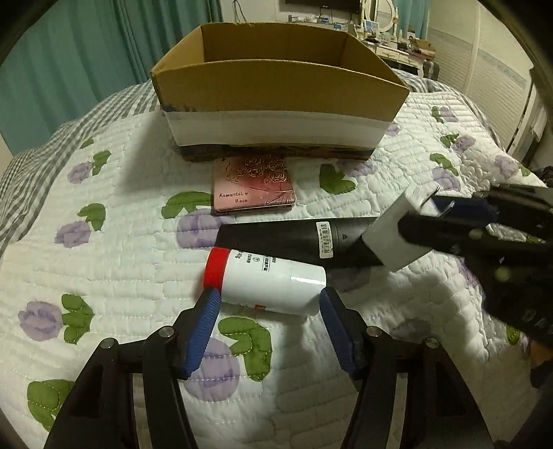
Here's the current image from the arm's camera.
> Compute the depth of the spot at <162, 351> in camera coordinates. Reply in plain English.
From where the picture was taken, the spot at <162, 351> is about 64 mm away.
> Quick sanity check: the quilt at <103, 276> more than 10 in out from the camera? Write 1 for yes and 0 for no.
0
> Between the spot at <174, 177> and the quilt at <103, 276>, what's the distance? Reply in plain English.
From the spot at <174, 177> to the quilt at <103, 276> it is 115 mm.
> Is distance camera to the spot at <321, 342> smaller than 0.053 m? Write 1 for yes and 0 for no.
0
